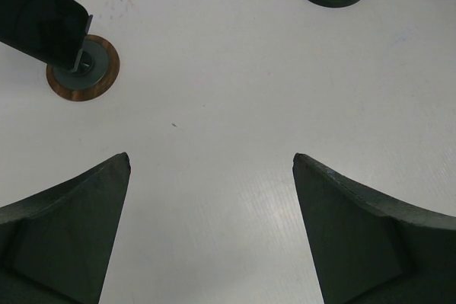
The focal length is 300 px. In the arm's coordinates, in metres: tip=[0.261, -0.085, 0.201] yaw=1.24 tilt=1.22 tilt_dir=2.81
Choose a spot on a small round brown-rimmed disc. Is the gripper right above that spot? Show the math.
Small round brown-rimmed disc: at (89, 94)
Spot straight below the gripper: (217, 197)
Gap right in the picture ≈ -0.157 m
Gap up in the picture ≈ 0.125 m
Picture right, in the arm's axes = (cos(yaw), sin(yaw)) = (cos(1.24), sin(1.24)) = (0.325, 0.946)
Picture up, in the arm's axes = (-sin(yaw), cos(yaw)) = (-0.946, 0.325)
Move = gap right × picture right + gap up × picture up = -0.157 × (0.325, 0.946) + 0.125 × (-0.946, 0.325) = (-0.169, -0.108) m
New position = tip + move = (0.261, -0.085) + (-0.169, -0.108) = (0.092, -0.193) m
Distance to move = √((-0.169)² + (-0.108)²) = 0.201 m
Lined up (within 0.02 m)? 0.201 ≥ 0.02, so no
